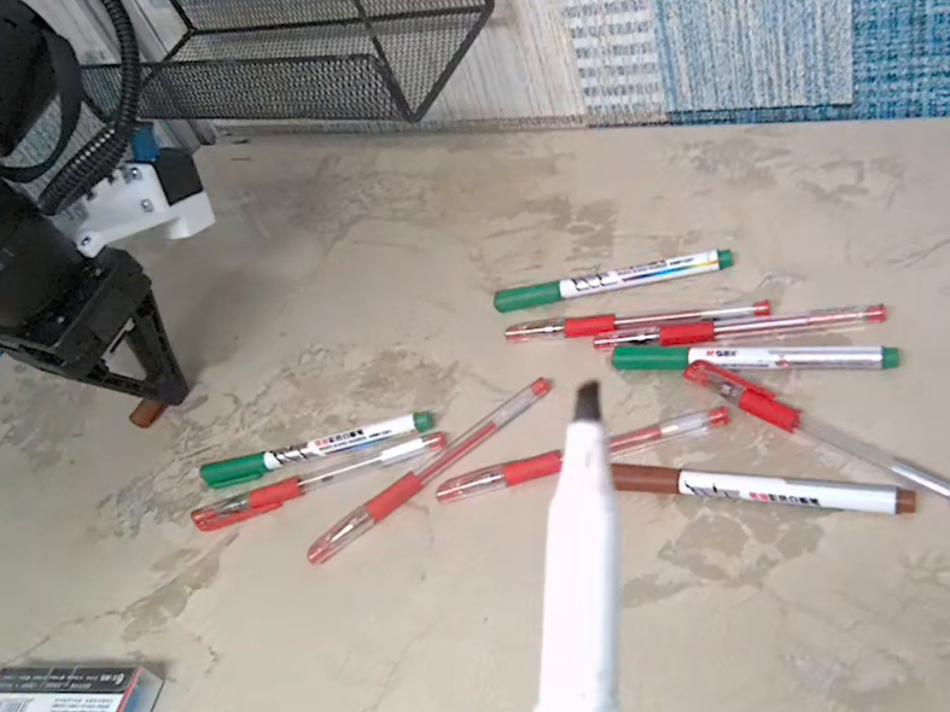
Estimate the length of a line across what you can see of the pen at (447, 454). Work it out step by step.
Physical size ≈ 15.1 cm
Opposite edges: (309, 558), (547, 380)
Size in the image = √((547 - 309)² + (558 - 380)²) = 297 px
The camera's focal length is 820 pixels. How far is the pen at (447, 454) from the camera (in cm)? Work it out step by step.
Distance = focal length · physical size / size in the image = 820 · 15.1 / 297 = 41.7 cm
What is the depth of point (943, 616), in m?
0.31
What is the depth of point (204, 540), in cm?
45.4
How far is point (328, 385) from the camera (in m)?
0.50
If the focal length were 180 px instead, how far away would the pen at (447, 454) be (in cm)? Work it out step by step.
Distance = focal length · physical size / size in the image = 180 · 15.1 / 297 = 9.2 cm
